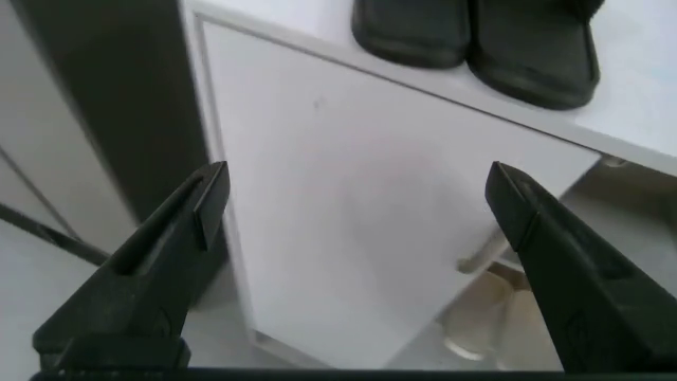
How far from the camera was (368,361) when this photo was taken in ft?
2.230

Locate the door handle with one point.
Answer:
(480,254)

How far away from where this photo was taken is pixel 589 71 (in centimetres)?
20.7

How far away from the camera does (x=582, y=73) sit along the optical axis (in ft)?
0.674

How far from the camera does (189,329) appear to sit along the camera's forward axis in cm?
75.7

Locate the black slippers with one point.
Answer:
[475,31]
